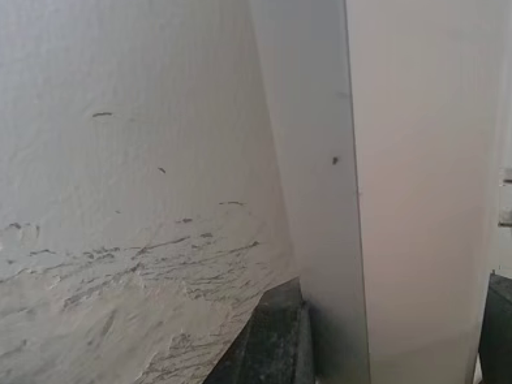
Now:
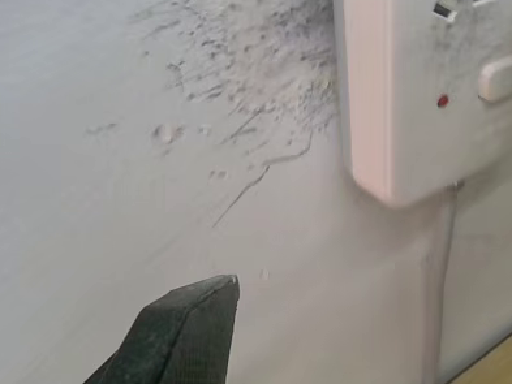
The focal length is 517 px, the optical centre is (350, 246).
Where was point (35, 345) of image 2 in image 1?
out of view
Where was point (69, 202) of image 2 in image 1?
out of view
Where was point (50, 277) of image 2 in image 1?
out of view
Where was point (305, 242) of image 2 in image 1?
out of view
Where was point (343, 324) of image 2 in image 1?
out of view
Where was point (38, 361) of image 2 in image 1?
out of view
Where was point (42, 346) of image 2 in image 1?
out of view
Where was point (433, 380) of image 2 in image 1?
out of view
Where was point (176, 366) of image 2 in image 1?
on the gripper
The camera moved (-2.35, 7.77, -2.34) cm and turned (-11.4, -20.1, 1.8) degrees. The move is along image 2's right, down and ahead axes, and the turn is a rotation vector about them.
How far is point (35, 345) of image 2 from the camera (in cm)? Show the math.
Same point in image 1: out of view, so can't triangulate
Depth ≈ 14.9 cm
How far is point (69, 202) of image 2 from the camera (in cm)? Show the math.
Same point in image 1: out of view, so can't triangulate
Depth ≈ 13.2 cm
